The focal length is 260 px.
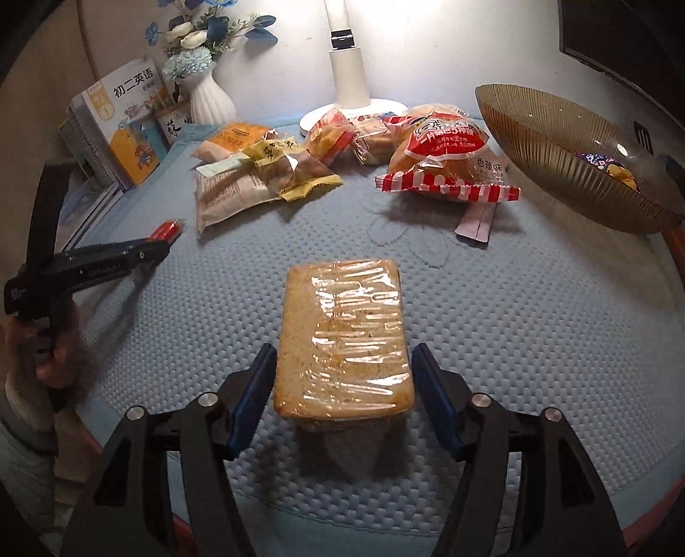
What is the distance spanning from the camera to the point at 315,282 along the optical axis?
0.120m

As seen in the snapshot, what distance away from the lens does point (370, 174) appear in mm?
238

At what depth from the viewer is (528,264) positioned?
14.9 centimetres

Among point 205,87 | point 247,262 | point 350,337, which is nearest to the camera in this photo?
point 350,337

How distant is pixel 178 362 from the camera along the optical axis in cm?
14.9

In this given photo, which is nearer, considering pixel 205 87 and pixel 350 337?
pixel 350 337

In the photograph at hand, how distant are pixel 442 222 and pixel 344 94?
0.277 meters

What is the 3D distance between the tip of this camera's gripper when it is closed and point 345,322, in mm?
30

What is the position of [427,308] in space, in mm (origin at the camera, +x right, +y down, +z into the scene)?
(49, 16, 146)

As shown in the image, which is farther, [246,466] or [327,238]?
[327,238]

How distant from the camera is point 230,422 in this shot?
66mm

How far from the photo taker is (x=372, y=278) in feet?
0.388

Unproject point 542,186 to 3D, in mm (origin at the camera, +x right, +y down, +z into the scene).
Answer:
(170, -80, 165)

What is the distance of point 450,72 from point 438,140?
305 millimetres

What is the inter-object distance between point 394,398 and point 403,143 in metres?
0.194

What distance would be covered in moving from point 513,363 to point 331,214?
17.0cm

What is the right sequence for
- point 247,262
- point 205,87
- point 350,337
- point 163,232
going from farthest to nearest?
point 205,87, point 163,232, point 247,262, point 350,337

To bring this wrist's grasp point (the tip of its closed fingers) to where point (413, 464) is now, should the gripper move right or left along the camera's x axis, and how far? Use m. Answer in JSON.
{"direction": "right", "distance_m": 0.032}

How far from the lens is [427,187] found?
0.168 m

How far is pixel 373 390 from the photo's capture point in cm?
8.8

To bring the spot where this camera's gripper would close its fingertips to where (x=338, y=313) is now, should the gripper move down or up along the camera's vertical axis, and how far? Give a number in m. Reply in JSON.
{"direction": "up", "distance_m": 0.023}

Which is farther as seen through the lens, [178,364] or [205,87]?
[205,87]

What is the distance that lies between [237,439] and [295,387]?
3.3 centimetres

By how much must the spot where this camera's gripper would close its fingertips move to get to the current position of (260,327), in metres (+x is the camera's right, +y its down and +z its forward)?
(-0.052, -0.008, 0.027)

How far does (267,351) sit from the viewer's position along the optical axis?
0.104 meters

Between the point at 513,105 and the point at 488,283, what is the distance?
0.260 m

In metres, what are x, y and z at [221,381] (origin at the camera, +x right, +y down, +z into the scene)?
(-0.073, 0.060, 0.138)
